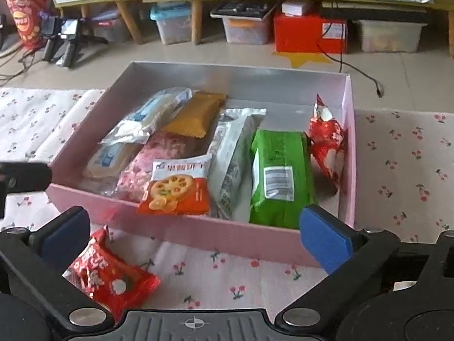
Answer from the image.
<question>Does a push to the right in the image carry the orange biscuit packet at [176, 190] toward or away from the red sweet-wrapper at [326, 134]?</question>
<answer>toward</answer>
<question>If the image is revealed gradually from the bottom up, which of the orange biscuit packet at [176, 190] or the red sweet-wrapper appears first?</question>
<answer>the orange biscuit packet</answer>
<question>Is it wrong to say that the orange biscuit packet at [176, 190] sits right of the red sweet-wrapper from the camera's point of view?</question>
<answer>yes</answer>
